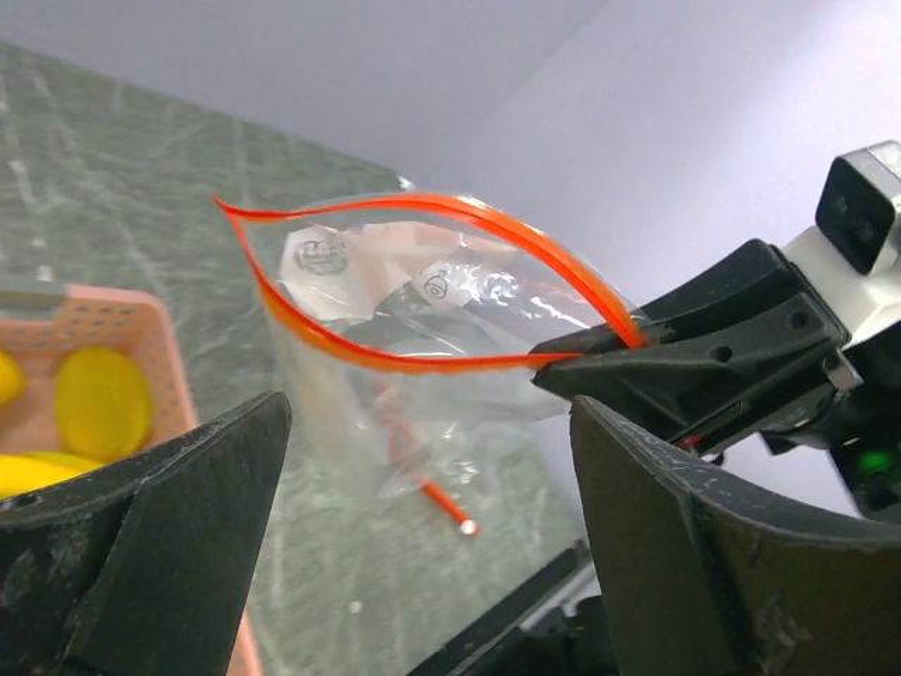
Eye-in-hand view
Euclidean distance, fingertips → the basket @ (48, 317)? About 361 millimeters.
